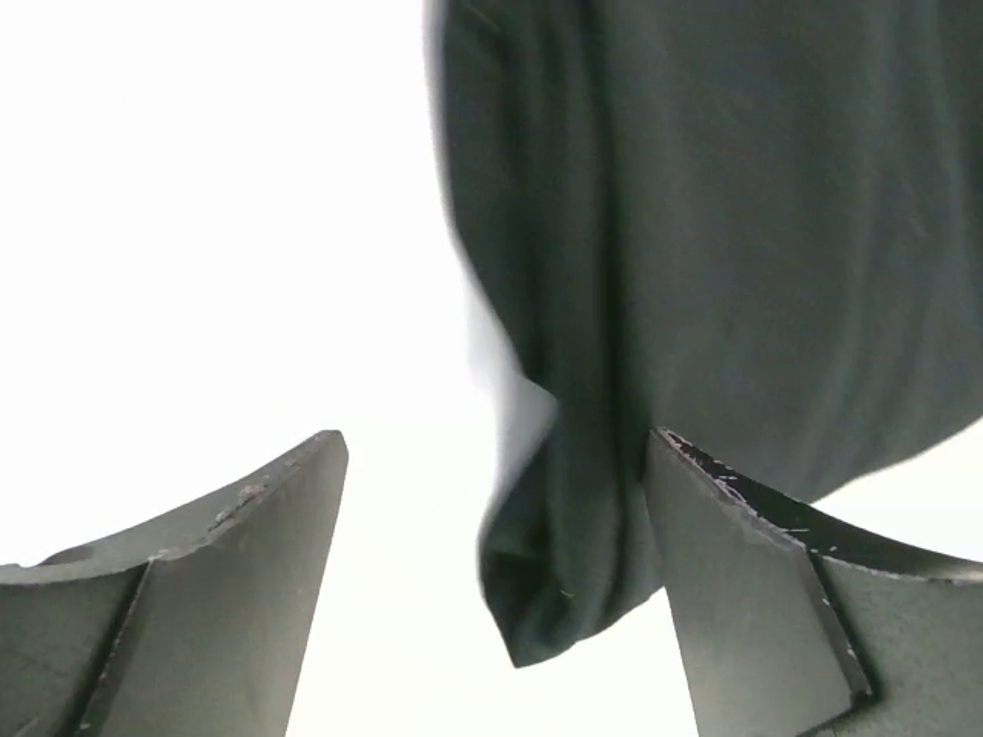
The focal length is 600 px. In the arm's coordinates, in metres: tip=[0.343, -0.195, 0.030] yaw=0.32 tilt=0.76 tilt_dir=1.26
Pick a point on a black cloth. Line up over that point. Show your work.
Black cloth: at (721, 231)
Going straight down, the gripper lands at: (454, 419)
Offset right in the image ≈ 0.077 m
Offset up in the image ≈ 0.049 m
Image right, in the arm's axes = (cos(yaw), sin(yaw)) = (cos(0.32), sin(0.32)) = (0.949, 0.315)
Image up, in the arm's axes = (-sin(yaw), cos(yaw)) = (-0.315, 0.949)
Move = offset right · image right + offset up · image up = 0.077 · (0.949, 0.315) + 0.049 · (-0.315, 0.949) = (0.058, 0.071) m
Goal = tip + move = (0.343, -0.195) + (0.058, 0.071) = (0.401, -0.124) m
Distance to move = √(0.058² + 0.071²) = 0.092 m
Lined up before the move (within 0.02 m)? 0.092 ≥ 0.02, so no
